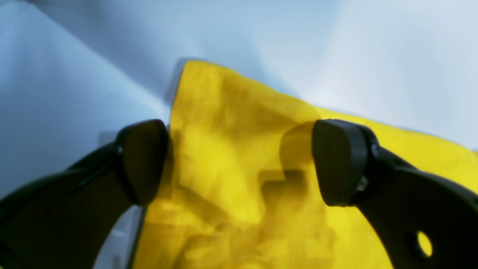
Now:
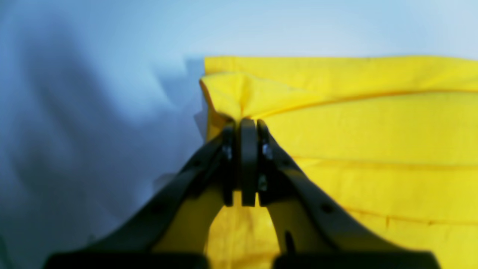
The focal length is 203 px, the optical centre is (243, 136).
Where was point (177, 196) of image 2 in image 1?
on the gripper
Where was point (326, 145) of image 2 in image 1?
out of view
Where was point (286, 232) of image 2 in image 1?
on the gripper
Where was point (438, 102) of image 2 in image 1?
out of view
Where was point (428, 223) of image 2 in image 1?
out of view
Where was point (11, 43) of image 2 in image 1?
out of view
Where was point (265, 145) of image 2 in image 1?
on the gripper
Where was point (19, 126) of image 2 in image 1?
out of view
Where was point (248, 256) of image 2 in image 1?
out of view
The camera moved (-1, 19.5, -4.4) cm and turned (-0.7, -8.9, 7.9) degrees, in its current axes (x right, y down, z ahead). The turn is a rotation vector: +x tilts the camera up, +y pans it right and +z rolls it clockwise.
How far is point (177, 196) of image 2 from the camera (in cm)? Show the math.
Match in image 1: it moves with the camera, so can't triangulate
Depth: about 6.7 cm
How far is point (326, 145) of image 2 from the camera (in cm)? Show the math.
Match in image 1: out of view, so can't triangulate
Depth: about 14.2 cm
